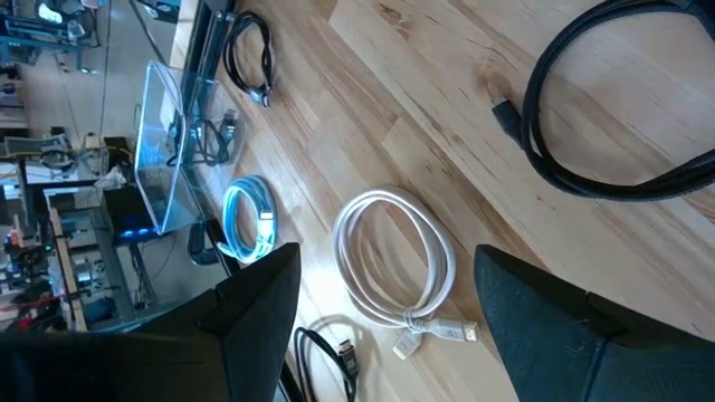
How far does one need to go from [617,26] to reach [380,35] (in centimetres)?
19.4

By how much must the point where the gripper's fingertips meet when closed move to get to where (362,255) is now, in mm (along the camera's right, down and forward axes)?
(-7, 36, 287)

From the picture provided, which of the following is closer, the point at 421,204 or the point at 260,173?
the point at 421,204

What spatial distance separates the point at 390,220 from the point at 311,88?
0.612ft

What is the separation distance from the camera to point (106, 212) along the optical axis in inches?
128.57

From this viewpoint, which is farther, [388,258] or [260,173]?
[260,173]

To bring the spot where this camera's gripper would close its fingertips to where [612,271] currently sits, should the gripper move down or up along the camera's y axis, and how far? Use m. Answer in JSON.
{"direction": "down", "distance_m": 0.025}

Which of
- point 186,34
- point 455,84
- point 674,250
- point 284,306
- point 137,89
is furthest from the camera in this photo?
point 137,89

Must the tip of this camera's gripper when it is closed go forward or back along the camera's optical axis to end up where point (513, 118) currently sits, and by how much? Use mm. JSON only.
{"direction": "forward", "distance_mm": 148}

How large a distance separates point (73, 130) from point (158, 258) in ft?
8.160

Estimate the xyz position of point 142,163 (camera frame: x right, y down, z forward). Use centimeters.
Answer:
(-38.2, -7.2, 63.0)

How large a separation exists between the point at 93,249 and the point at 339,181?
148.94 inches

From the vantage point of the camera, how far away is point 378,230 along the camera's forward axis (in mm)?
376

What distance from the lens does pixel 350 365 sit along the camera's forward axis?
417 mm

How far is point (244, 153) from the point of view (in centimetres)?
56.1

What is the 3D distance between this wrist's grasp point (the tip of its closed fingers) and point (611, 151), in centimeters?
19.4

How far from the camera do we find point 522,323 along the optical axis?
3.22 inches

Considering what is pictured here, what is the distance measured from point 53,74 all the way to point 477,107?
655.9cm

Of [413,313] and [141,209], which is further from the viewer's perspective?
[141,209]

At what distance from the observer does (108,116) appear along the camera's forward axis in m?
4.495

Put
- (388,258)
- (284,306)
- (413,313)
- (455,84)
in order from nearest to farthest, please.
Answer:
(284,306) → (455,84) → (413,313) → (388,258)

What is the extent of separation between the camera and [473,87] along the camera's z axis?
0.283 m

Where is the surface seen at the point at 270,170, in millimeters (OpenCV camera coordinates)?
(-126, -48, 510)

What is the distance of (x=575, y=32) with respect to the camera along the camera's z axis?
0.226m

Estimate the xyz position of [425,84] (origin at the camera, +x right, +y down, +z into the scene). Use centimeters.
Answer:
(5.6, -10.5, 31.4)

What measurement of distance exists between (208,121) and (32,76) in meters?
6.073

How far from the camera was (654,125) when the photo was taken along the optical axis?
20.8cm
